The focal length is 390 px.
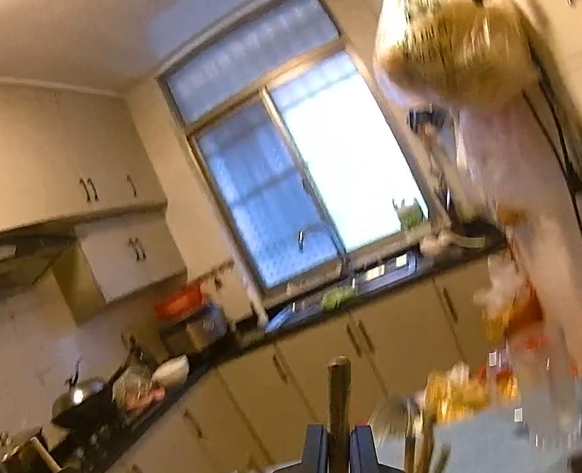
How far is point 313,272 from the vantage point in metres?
2.252

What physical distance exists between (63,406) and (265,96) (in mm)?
1895

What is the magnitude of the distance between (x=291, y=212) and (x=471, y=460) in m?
1.943

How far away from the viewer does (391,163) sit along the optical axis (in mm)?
2071

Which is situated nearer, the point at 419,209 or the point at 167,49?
the point at 419,209

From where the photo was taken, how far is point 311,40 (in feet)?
7.067

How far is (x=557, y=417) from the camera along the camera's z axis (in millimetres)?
360

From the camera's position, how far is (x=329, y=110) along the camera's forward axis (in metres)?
2.154

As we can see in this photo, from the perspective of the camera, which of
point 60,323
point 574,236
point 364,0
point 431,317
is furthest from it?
point 364,0

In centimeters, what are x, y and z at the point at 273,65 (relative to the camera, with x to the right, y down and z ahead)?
(-12.6, -106.7, 224.3)

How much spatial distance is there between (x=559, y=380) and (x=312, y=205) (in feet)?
6.339

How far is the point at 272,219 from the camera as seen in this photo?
2346 millimetres

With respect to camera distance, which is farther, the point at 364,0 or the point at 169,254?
the point at 169,254

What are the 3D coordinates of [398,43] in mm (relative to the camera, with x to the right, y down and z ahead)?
(143, -294, 508)

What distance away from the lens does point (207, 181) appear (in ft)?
7.768

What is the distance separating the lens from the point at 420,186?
6.527 ft

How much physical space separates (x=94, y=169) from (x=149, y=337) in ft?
3.389

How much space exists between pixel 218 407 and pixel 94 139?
1.601 metres

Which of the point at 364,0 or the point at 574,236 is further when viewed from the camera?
the point at 364,0

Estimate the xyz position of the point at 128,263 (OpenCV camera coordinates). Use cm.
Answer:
(-85.7, 10.3, 193.5)

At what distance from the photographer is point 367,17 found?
6.343 ft

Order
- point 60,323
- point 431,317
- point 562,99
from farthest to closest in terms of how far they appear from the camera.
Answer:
point 60,323
point 431,317
point 562,99

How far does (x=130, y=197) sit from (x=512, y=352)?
205.8 centimetres
